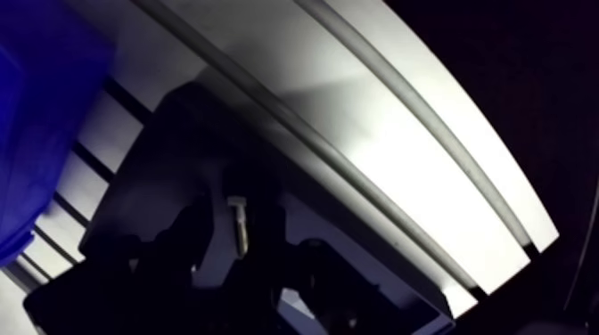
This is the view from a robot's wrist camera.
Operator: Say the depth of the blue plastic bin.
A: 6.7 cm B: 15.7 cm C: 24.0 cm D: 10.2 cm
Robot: D
